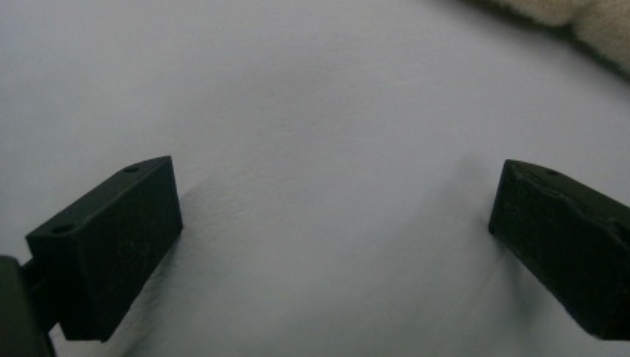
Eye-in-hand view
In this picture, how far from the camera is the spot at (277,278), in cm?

9.2 centimeters or so.

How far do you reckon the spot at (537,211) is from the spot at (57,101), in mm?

Estimated: 152 millimeters.

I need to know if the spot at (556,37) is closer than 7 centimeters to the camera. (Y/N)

N.

